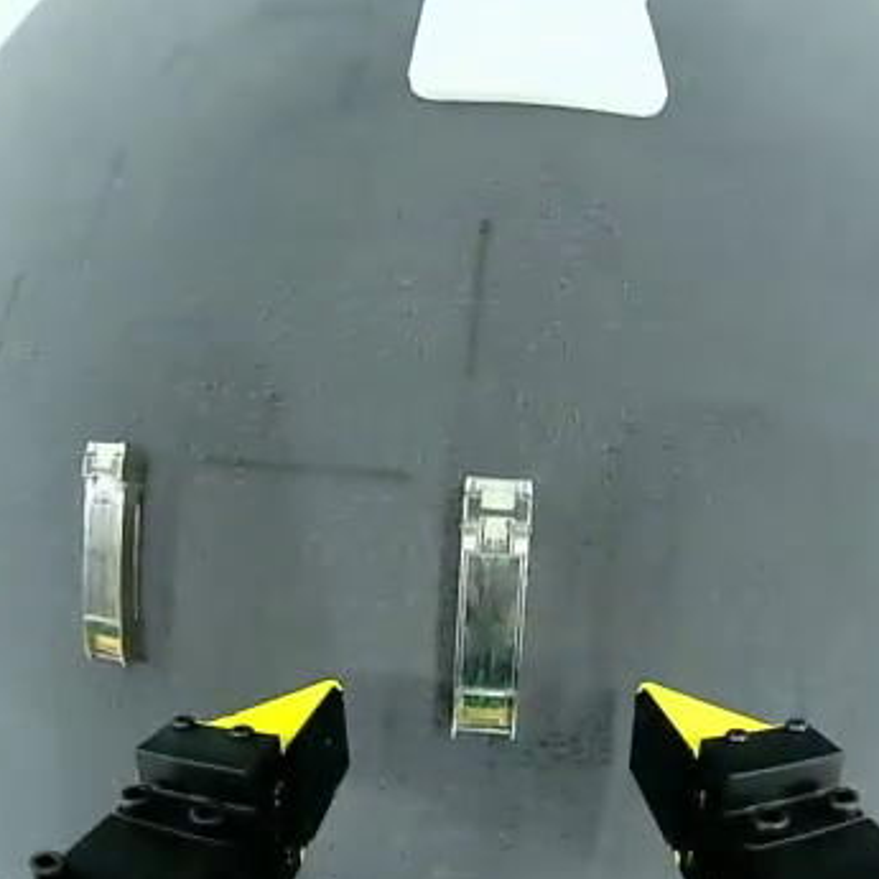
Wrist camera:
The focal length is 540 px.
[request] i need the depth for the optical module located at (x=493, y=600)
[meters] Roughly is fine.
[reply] The optical module located at (x=493, y=600) sits about 0.11 m away.
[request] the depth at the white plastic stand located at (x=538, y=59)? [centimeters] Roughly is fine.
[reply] Maybe 13 cm.
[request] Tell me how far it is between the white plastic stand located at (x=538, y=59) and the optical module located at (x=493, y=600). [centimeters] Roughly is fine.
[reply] My estimate is 16 cm.
